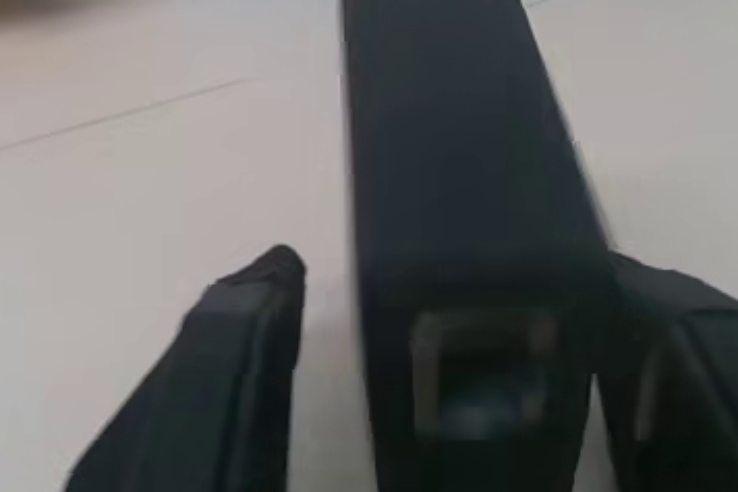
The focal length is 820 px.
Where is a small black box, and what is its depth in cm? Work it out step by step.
Position in the image: (461, 231)
Opposite edges: (358, 287), (614, 269)
Apparent span = √((614 − 358)² + (287 − 269)²) = 257 px
Actual span ≈ 2.3 cm
Distance = focal length × actual span ÷ apparent span = 820 × 2.3 ÷ 257 = 7.3 cm
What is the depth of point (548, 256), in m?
0.075
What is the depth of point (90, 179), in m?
0.167
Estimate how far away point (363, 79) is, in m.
0.096
